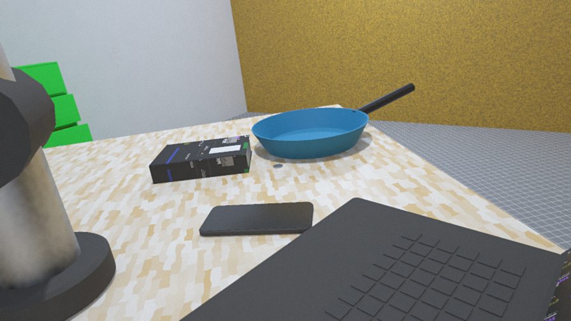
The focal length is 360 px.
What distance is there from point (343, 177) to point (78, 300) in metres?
0.385

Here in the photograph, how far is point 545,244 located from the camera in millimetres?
365

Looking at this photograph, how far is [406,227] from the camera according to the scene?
401mm

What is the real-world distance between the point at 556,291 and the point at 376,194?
0.815ft

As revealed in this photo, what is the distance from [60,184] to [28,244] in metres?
0.412

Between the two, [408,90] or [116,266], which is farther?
[408,90]

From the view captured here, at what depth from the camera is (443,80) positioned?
264.2 cm

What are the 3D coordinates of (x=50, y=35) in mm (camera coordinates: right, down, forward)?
(-1550, -827, 2370)

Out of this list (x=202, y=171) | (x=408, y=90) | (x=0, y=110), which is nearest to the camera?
(x=0, y=110)

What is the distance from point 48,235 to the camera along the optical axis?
0.342 meters

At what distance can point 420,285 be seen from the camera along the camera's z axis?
31.5 cm

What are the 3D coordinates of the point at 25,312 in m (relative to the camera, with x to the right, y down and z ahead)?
(-0.231, 0.135, 0.319)

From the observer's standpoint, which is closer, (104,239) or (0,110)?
(0,110)

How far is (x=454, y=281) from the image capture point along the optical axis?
1.029 ft

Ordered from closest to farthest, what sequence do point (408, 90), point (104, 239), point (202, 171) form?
point (104, 239), point (202, 171), point (408, 90)

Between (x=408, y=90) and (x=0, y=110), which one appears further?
(x=408, y=90)

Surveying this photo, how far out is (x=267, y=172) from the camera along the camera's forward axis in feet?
2.062

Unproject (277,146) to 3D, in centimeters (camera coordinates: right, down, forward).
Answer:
(-1.5, -2.5, 66.3)

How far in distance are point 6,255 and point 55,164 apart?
22.28 inches

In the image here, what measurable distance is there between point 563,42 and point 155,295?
8.818 ft

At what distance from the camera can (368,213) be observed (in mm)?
439

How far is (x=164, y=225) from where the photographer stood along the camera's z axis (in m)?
0.494

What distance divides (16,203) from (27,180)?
0.071 feet
